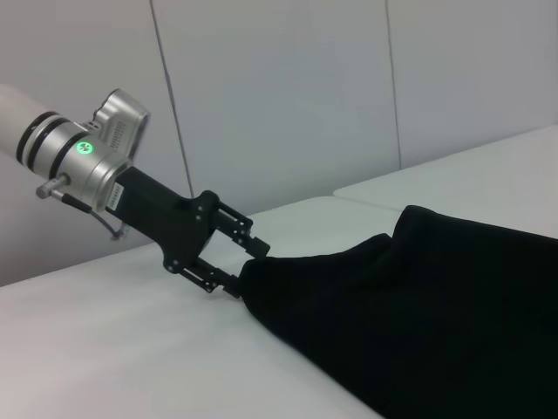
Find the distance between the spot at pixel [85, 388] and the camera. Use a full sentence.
From the lens, the spot at pixel [85, 388] is about 39.9 centimetres away.
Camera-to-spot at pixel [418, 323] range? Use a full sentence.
The image puts the spot at pixel [418, 323] at a depth of 40.1 centimetres.
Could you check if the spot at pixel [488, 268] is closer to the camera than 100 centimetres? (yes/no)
Yes.
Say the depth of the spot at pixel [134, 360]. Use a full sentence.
The spot at pixel [134, 360] is at a depth of 42.6 centimetres.
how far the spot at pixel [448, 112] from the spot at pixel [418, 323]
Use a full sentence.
The real-world distance between the spot at pixel [448, 112] and the spot at pixel [418, 323] is approximately 68.3 centimetres.
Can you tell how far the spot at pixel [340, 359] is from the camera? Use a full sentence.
From where the picture was taken, the spot at pixel [340, 359] is about 37.1 centimetres away.
